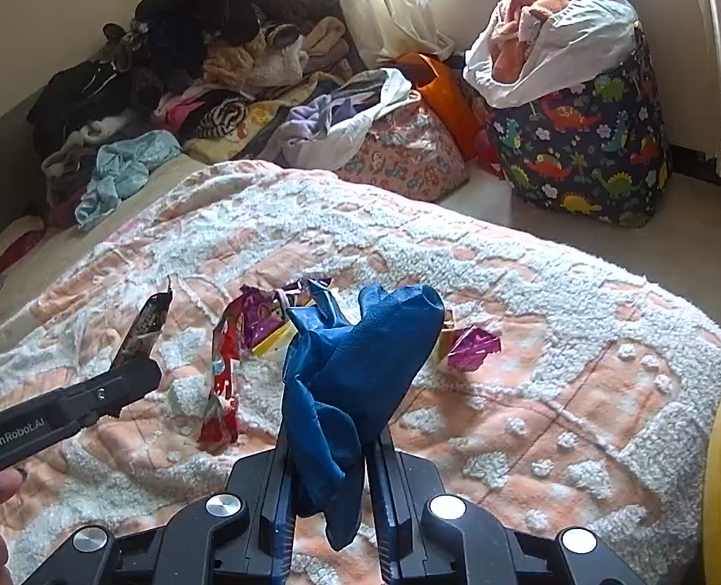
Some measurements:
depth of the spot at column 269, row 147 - 1487 millimetres
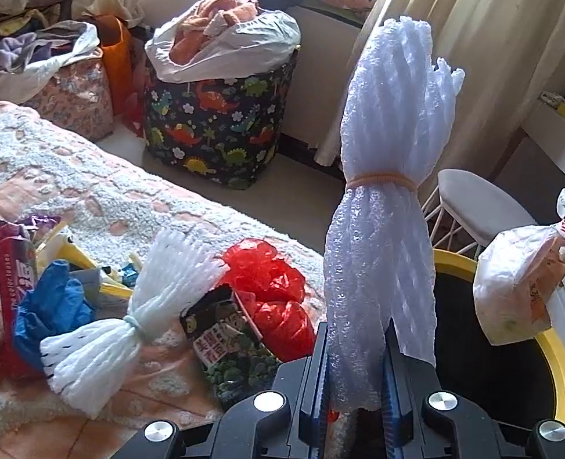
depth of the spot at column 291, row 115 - 1408 millimetres
